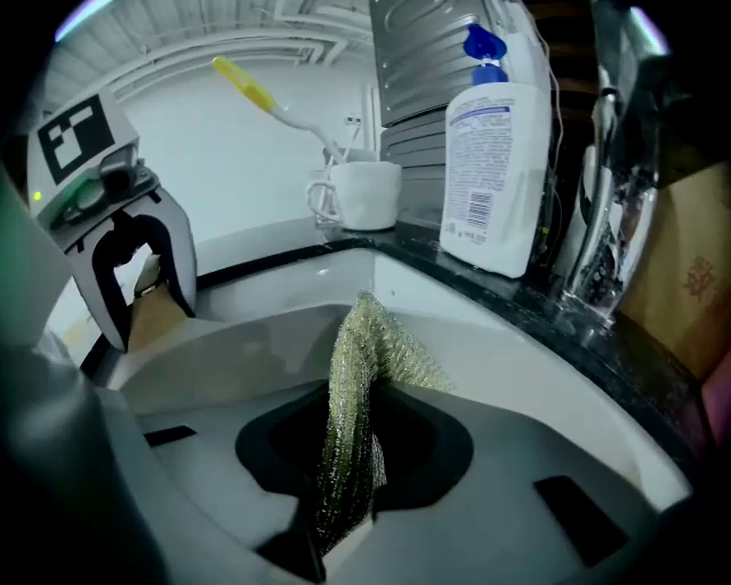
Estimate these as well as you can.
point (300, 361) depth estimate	10.5cm
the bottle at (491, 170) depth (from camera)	8.8cm
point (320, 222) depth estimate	31.0cm
